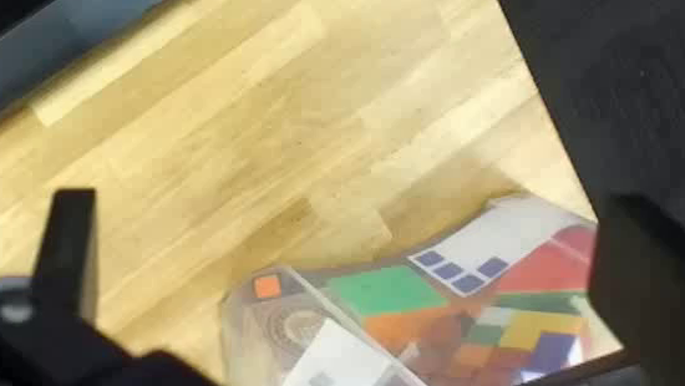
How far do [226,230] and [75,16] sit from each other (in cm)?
39.8

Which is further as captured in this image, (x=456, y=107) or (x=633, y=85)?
(x=633, y=85)

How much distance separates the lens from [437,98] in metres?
0.57

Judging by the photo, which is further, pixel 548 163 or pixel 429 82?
pixel 548 163

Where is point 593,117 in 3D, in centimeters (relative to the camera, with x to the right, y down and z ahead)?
(39.6, -12.5, 156.2)

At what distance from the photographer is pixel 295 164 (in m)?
0.55

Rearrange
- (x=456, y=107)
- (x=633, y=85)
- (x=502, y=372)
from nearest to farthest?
(x=502, y=372) → (x=456, y=107) → (x=633, y=85)

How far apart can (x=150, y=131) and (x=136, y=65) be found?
3.9cm

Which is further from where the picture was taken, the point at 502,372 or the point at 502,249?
the point at 502,249

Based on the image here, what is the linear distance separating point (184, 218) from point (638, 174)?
1.25 meters

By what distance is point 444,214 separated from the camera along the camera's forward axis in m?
0.60

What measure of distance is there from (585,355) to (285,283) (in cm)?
16.6

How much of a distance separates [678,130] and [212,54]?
1304 mm

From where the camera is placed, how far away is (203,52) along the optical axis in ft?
1.65

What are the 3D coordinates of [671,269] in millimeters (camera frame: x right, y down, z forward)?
(48, 11, 148)

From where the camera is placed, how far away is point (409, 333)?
19.99 inches

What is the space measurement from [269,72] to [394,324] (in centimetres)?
15.5

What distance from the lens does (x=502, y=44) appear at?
0.58 m

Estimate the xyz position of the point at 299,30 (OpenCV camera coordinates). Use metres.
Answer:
(-0.024, -0.093, 0.521)

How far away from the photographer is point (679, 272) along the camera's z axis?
0.482 ft

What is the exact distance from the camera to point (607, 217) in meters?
0.17

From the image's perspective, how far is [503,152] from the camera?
60.5cm

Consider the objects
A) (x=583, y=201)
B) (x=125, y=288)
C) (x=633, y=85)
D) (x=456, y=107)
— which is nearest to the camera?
(x=125, y=288)
